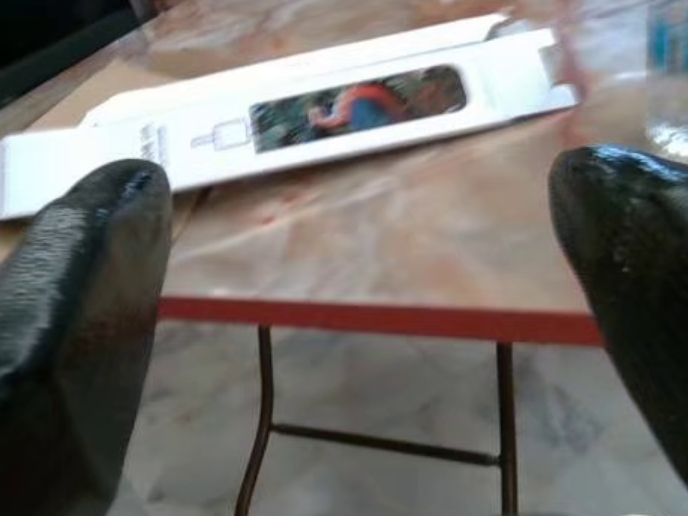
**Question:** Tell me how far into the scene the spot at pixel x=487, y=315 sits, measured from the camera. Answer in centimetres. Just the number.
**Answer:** 20.2

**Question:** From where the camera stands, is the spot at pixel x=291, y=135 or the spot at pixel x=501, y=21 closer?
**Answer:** spot at pixel x=291, y=135

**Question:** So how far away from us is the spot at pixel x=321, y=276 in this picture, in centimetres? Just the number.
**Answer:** 23.6

